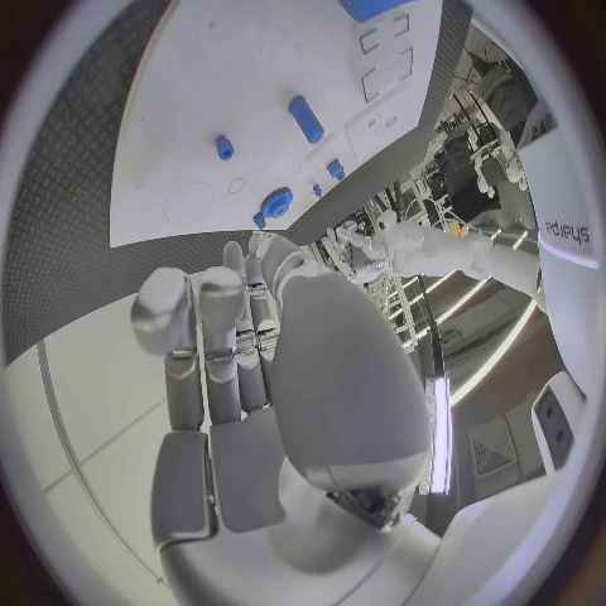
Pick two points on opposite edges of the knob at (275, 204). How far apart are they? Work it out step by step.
Actual size ~ 5.7 cm
Opposite edges: (263, 214), (291, 192)
Apparent size = sqrt((291 - 263)**2 + (214 - 192)**2) = 36 px
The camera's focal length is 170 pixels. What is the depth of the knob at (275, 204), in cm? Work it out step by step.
Depth = focal length * actual size / apparent size = 170 * 5.7 / 36 = 26.9 cm
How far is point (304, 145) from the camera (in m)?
0.19
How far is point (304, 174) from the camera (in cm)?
25.5
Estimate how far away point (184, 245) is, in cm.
24.1
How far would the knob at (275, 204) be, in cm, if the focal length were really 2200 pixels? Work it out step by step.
Depth = focal length * actual size / apparent size = 2200 * 5.7 / 36 = 348.3 cm
